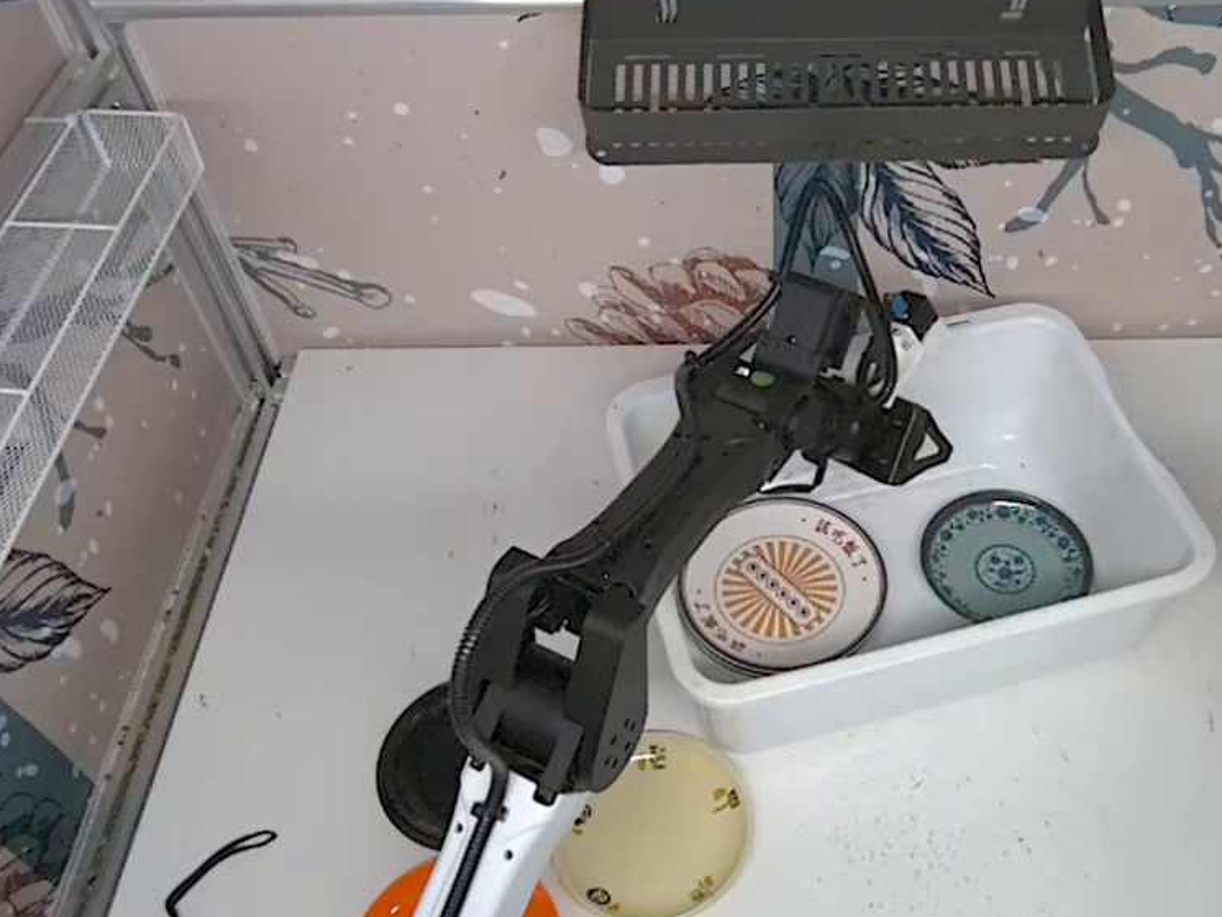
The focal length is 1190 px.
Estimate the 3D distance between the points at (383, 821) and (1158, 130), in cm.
88.6
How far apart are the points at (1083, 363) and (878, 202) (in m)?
0.262
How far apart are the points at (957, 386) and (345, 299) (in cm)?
63.1
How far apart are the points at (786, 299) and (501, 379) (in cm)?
49.0
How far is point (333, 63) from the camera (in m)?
1.014
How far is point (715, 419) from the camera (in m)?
0.782
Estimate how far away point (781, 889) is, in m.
0.885
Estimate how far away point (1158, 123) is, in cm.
107.7
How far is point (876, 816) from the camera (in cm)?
91.8
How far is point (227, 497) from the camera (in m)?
1.184
